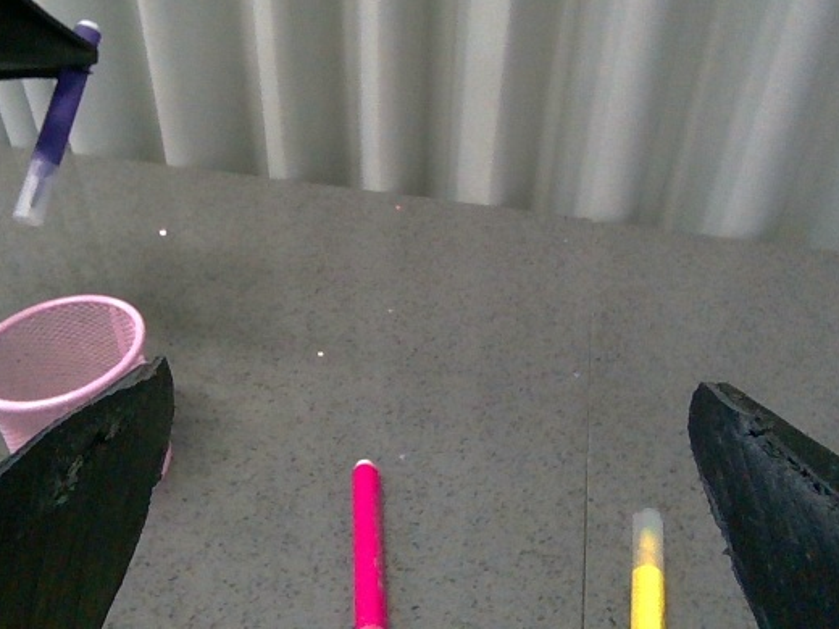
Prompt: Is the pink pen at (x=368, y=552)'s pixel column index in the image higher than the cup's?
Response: Yes

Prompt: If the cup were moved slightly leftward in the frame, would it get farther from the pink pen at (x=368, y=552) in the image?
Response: Yes

